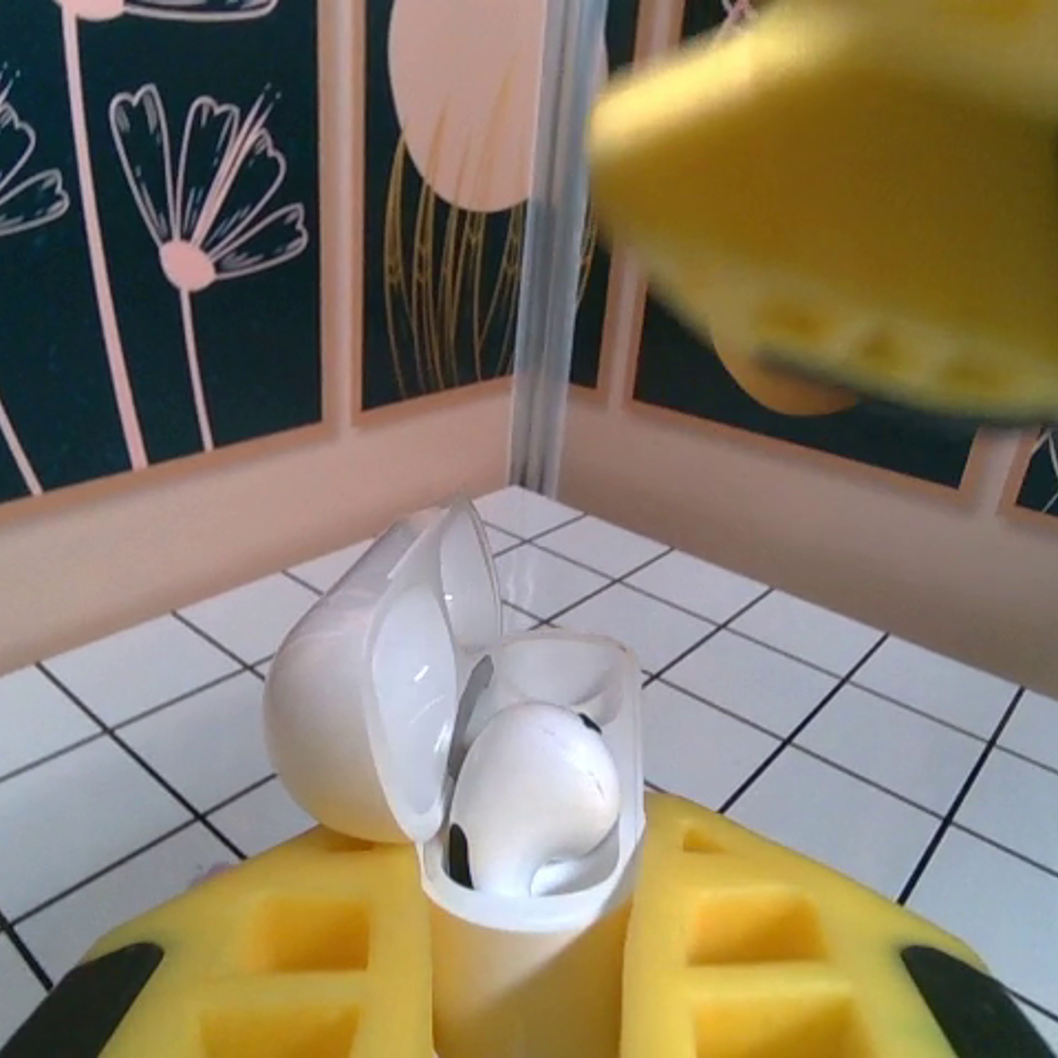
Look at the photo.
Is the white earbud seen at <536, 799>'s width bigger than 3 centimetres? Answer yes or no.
no
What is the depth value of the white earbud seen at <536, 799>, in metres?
about 0.08 metres
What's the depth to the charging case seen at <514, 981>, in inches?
about 3 inches
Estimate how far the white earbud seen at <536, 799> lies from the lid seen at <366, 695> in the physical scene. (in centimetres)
about 2 centimetres
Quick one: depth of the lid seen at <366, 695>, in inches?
about 3 inches
